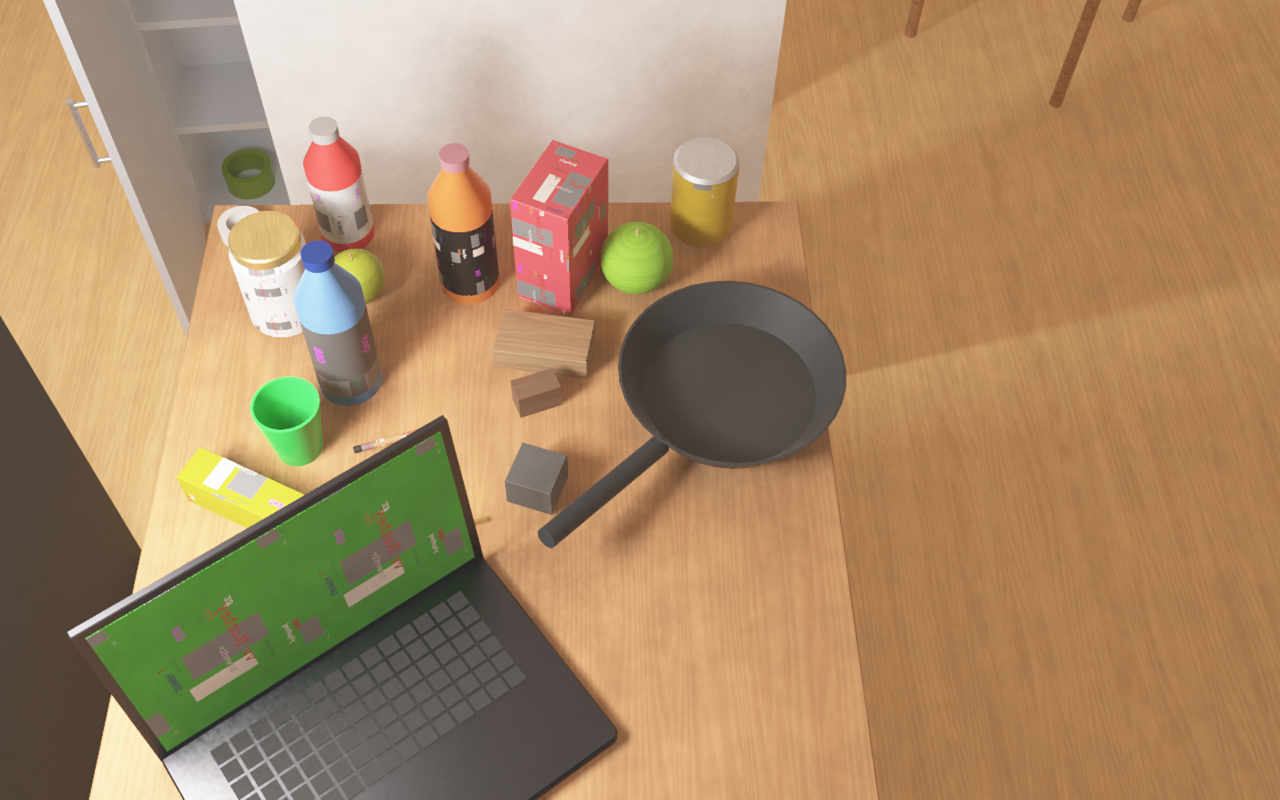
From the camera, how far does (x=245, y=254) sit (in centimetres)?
134.0

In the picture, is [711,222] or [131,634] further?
[711,222]

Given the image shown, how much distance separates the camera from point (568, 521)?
1.235 meters

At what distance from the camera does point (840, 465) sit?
2393 mm

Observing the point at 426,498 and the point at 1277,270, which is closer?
the point at 426,498

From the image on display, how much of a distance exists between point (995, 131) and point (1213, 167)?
473 mm

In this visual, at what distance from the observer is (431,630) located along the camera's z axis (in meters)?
1.231

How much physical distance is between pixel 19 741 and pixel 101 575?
0.353m

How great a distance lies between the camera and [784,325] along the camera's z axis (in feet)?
4.731

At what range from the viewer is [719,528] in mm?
1315

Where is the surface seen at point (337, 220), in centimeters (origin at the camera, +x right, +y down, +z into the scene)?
(-33.9, -20.1, 146.8)

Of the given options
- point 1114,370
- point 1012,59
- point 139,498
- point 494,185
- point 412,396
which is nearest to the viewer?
point 412,396

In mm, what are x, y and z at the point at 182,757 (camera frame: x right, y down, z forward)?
(-404, 315, 1156)

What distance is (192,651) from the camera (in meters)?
1.093

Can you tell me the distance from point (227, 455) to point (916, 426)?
1.445m

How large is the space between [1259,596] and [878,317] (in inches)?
33.40

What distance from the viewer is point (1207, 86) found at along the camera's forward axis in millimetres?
3006
